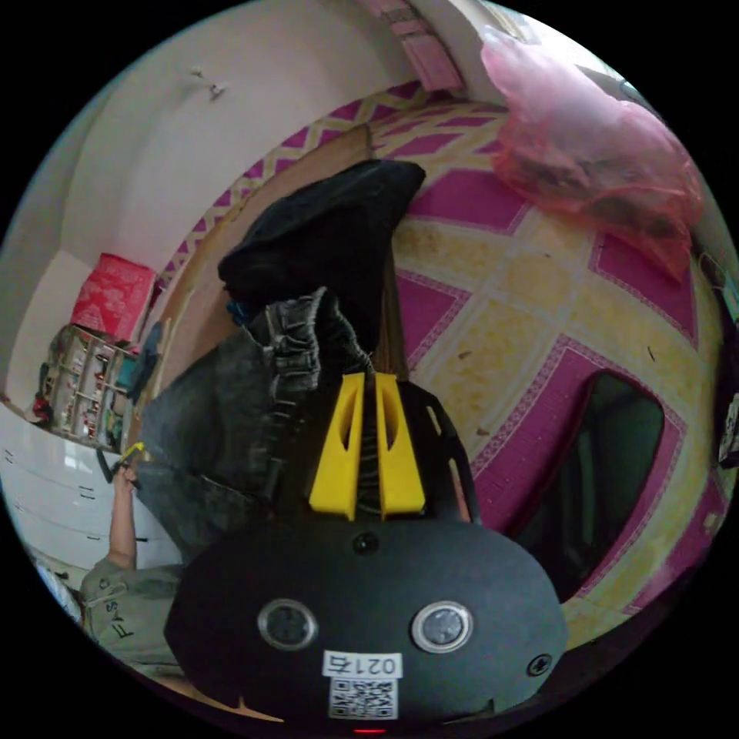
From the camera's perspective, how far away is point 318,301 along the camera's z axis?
0.189 meters

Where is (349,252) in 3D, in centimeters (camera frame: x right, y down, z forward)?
(-2.2, -12.3, 19.9)

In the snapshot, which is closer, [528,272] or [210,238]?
[528,272]

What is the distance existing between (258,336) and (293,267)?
0.337ft

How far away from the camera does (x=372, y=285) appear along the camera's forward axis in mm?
206

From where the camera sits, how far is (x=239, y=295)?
29.4cm

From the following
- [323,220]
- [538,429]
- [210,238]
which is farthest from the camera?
[210,238]

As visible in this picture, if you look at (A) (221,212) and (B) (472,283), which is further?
(A) (221,212)

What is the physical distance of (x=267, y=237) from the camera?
9.54 inches

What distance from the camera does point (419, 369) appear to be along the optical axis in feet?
0.659

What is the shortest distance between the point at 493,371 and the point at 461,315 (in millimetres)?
64

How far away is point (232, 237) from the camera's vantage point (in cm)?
73.8

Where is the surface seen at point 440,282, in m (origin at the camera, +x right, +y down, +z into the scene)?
(0.075, -0.102, 0.220)

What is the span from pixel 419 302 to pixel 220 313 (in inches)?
19.70

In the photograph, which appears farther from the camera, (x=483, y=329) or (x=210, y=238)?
(x=210, y=238)

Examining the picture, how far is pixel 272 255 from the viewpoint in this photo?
24.0cm

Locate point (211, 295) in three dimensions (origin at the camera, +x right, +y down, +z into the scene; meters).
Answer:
(-0.517, -0.256, 0.560)

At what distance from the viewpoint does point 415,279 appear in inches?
9.28

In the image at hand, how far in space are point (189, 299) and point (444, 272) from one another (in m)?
1.040

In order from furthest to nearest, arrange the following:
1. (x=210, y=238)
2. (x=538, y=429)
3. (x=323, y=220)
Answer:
(x=210, y=238) > (x=323, y=220) > (x=538, y=429)

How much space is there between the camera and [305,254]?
215 millimetres

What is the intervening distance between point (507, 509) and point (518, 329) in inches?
6.08

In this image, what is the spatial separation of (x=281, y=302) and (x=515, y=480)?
284mm
